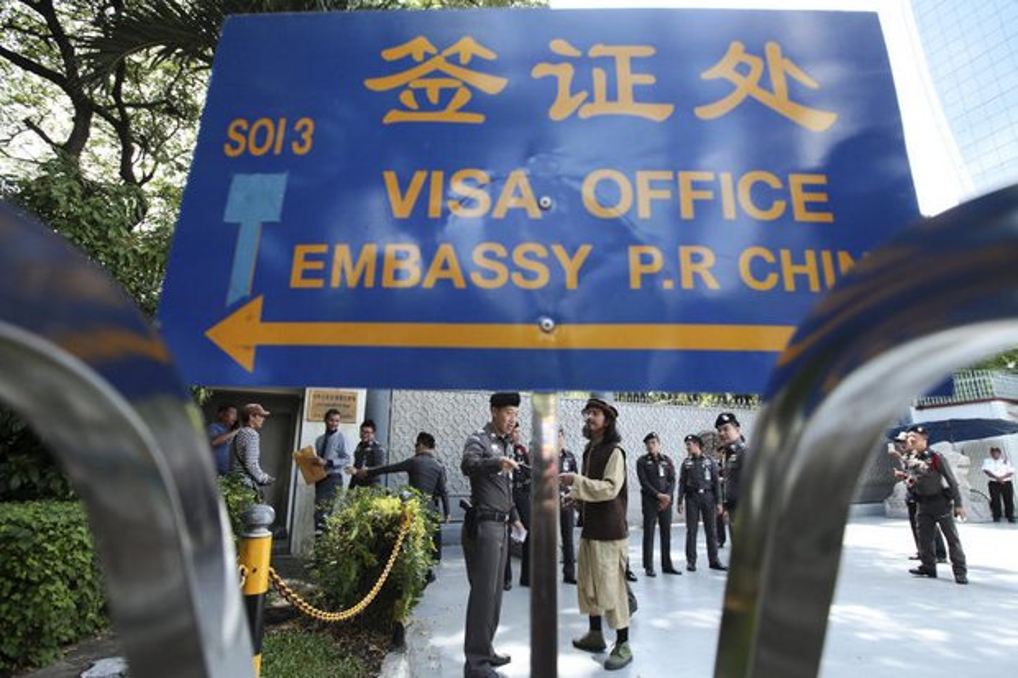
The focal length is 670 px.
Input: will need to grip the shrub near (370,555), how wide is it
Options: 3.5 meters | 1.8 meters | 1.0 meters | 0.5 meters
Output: 1.0 meters
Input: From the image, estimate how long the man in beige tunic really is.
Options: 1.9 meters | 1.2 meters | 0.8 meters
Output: 1.9 meters
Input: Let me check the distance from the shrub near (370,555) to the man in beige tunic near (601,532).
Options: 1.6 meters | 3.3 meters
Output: 1.6 meters
